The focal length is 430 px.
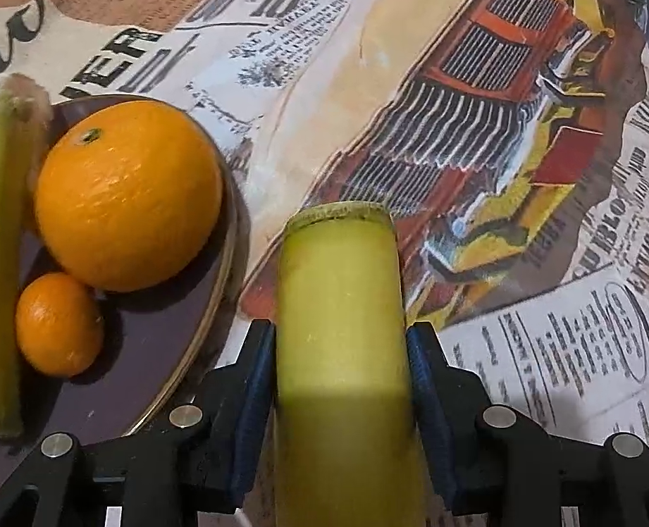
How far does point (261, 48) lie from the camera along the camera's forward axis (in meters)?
0.217

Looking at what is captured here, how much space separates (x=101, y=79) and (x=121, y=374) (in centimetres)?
19.2

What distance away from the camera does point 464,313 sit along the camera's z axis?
0.449 ft

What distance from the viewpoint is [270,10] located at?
0.232m

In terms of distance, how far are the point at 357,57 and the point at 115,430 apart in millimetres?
188

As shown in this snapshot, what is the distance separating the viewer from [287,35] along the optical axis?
0.219 metres

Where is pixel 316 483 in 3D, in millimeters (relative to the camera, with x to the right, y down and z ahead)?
(-2, 54, 97)

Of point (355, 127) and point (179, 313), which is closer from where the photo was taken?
point (179, 313)

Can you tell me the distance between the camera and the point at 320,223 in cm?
11.5

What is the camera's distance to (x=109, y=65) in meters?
0.235

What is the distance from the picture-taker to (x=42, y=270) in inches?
6.16

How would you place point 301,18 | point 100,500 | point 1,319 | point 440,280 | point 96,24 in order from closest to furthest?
point 100,500 < point 1,319 < point 440,280 < point 301,18 < point 96,24

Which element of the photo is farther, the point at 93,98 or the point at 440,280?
the point at 93,98

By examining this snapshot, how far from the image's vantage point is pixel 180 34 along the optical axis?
9.61 inches

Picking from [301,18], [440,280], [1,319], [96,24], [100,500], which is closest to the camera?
[100,500]

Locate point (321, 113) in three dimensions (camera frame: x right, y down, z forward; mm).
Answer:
(-1, -64, 181)

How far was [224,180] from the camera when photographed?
0.520 feet

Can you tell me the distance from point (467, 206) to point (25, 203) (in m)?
0.157

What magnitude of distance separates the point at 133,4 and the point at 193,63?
4.81 inches

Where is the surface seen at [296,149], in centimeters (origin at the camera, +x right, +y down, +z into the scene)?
(-1.2, -4.7, 17.4)

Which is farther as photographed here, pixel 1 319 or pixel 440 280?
pixel 440 280

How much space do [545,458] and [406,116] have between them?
15.0 centimetres

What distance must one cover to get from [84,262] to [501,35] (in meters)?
0.223
